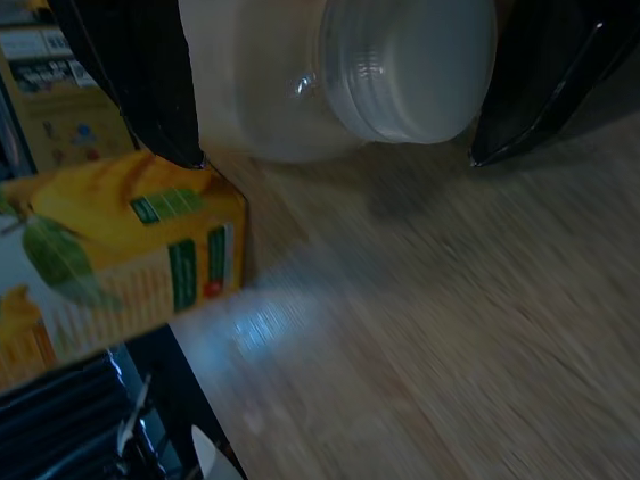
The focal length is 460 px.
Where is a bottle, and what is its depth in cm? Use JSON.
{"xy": [328, 50], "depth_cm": 8.6}
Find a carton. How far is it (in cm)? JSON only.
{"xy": [63, 264], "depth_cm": 18.0}
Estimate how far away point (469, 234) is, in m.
0.12
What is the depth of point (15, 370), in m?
0.18
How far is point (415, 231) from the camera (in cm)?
13.8
